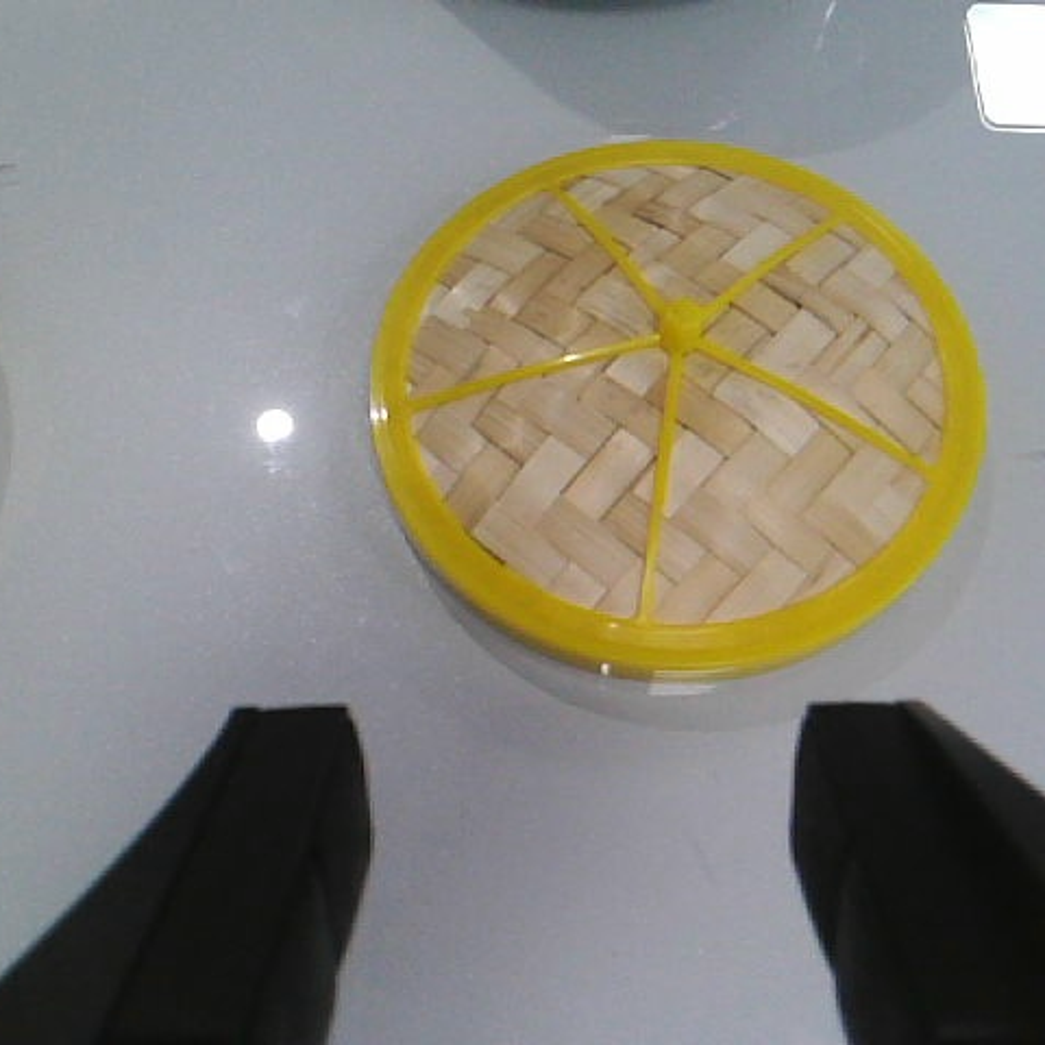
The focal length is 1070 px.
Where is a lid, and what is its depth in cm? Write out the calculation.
Location: (678, 392)
Edges: (373, 409), (982, 409)
Size in pixels = 982 − 373 = 609 px
True size ≈ 21.6 cm
Distance = focal length × true size ÷ size in pixels = 1070 × 21.6 ÷ 609 = 38.0 cm
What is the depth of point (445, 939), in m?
0.321
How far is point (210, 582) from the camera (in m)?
0.369
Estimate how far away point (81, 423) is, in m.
0.396
